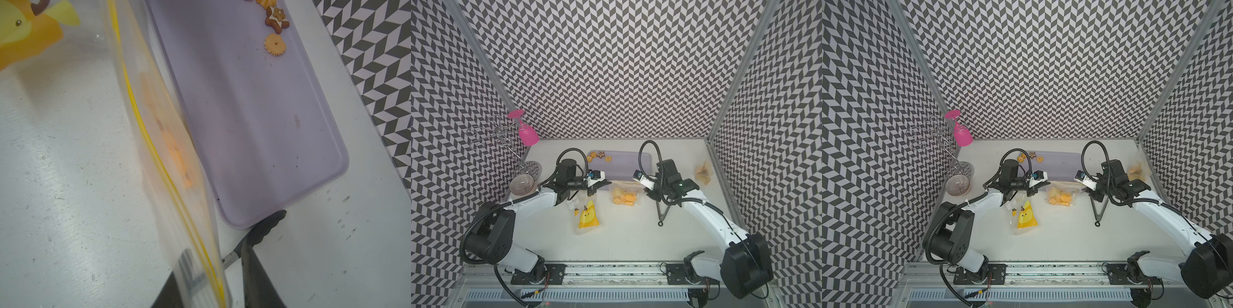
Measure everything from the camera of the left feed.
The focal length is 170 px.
> How much depth separates the chick bag located at [8, 45] from point [356, 169] (inches)? Round it. Number only.
8
> How much depth separates point [86, 101] from point [287, 136] (inches)? Round it. Number only.
4
> How much depth separates point [212, 173] from point [340, 115] (inches)? Round it. Number only.
4
> How much depth separates point [187, 287] from point [9, 115] (inches)? Round it. Number only.
5
> What distance is there between the chick bag located at [8, 45] and point [212, 173] (inches)? Round it. Number only.
10
> Quick check: how far is point [356, 169] from point [9, 115] (inches)? Round it. Number only.
23
